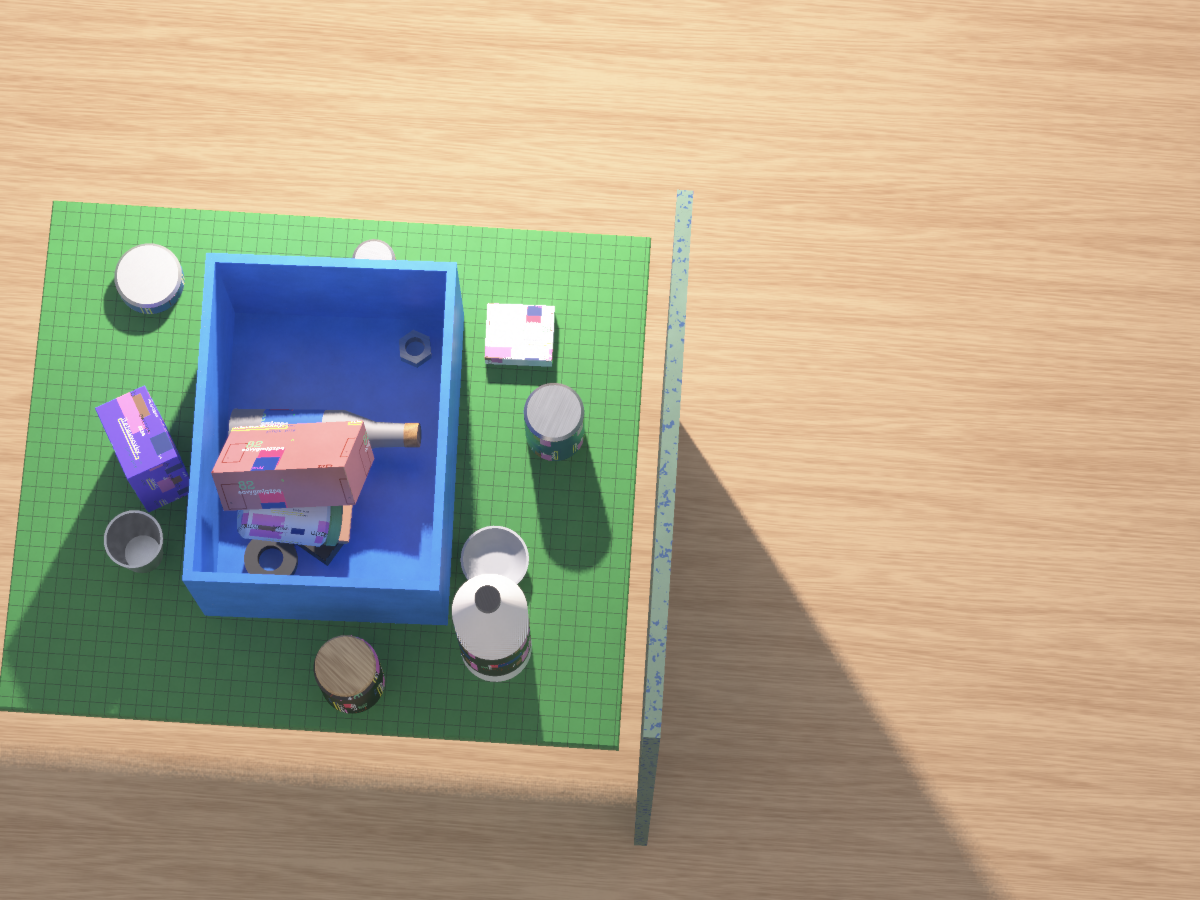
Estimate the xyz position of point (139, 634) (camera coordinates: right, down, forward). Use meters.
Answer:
(-0.568, 0.227, 3.923)

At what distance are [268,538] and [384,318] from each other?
0.354 m

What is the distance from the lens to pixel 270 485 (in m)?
3.756

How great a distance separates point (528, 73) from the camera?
5071mm

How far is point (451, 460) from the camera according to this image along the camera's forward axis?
3.866 m

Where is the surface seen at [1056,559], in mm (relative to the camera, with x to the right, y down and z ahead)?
(701, 168, 4883)

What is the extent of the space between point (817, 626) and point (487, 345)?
42.23 inches

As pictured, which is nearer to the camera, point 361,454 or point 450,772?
point 361,454

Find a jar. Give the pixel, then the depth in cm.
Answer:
(292, 525), 381.9 cm

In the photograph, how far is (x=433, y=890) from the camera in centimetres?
476.3

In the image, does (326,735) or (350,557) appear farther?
(326,735)

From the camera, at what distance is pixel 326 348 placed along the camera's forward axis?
4007 mm

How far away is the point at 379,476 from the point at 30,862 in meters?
1.152

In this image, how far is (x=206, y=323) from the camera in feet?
12.432

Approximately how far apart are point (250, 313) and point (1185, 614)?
5.369 feet

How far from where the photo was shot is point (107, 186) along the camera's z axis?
5026 millimetres

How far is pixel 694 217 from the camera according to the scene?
16.450ft
